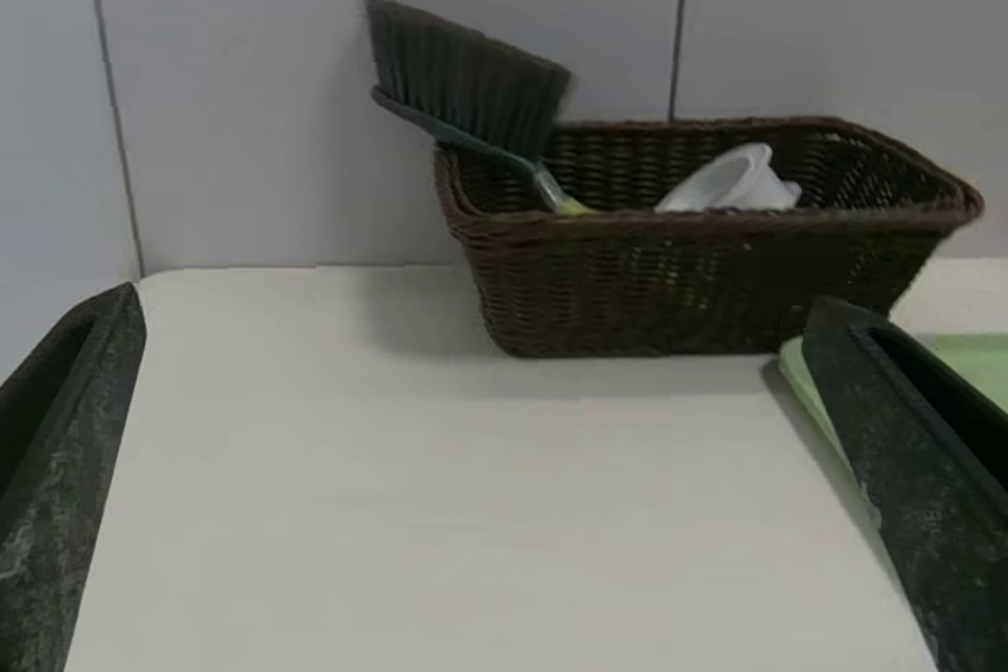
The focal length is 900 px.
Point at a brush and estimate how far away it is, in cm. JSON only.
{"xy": [463, 85], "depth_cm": 57.0}
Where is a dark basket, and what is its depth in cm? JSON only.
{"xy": [629, 281], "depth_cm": 49.8}
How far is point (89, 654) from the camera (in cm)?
33.8
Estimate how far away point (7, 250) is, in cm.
49.5
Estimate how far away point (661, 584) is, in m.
0.360
